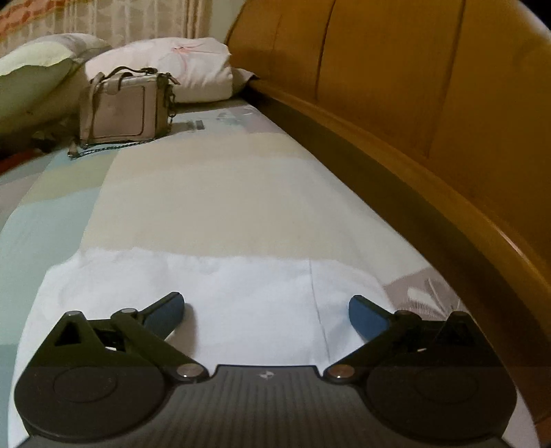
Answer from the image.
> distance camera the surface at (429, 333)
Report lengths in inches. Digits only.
3
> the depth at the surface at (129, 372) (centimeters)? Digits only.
5
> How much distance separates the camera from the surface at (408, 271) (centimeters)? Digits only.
18
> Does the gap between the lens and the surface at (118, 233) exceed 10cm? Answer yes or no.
Yes
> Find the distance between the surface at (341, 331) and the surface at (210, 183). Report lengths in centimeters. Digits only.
22
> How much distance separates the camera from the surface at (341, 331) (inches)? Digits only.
5
